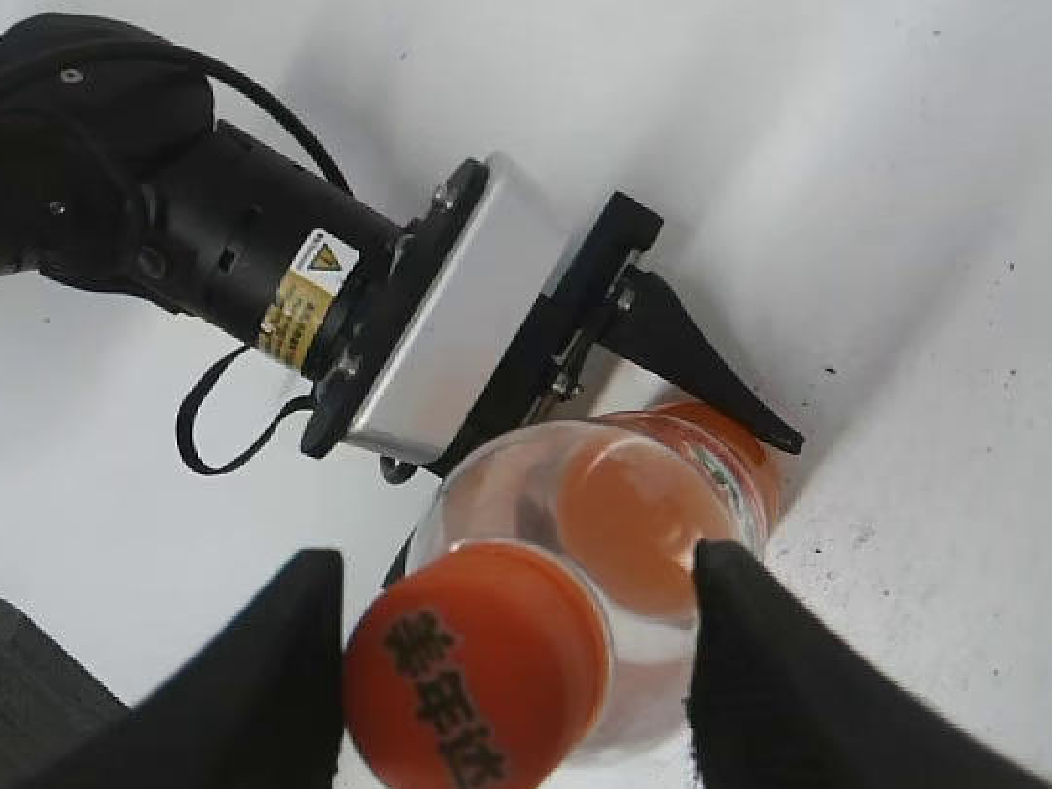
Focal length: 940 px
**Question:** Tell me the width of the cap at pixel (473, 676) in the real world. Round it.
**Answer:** 3 centimetres.

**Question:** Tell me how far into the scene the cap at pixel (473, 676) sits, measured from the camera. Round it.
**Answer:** 11 centimetres.

